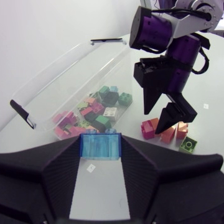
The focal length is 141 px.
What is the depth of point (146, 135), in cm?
29.3
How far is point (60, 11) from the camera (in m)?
0.603
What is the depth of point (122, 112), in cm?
38.4
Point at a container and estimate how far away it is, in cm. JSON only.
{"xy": [62, 67], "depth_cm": 37.7}
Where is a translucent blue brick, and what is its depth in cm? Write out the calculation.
Position in the image: (101, 147)
Edges: (100, 133), (100, 160)
Span in pixels = 160 - 133 = 27 px
Actual span: about 2.1 cm
Depth = focal length * actual span / span in pixels = 141 * 2.1 / 27 = 11.0 cm
